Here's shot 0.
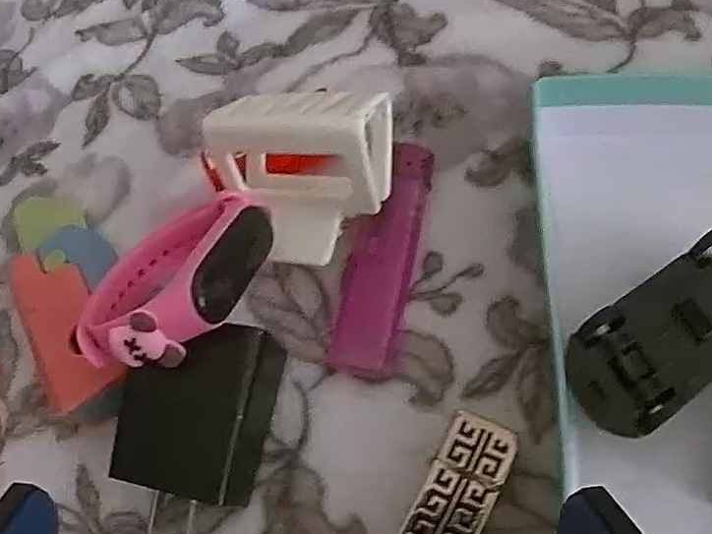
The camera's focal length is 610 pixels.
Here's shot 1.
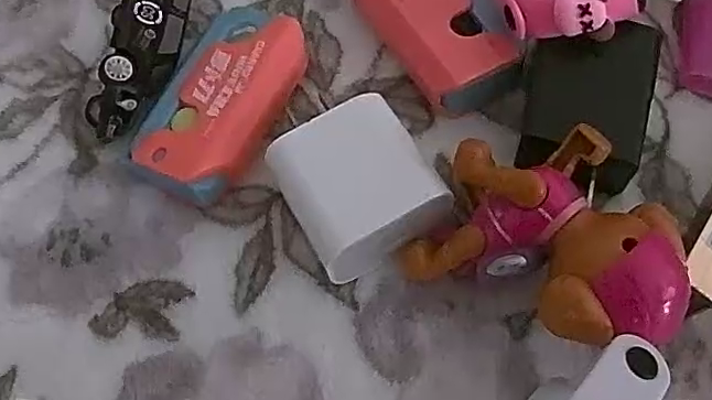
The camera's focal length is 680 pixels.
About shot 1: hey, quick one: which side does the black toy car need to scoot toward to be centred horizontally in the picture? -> right
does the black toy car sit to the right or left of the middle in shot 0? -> right
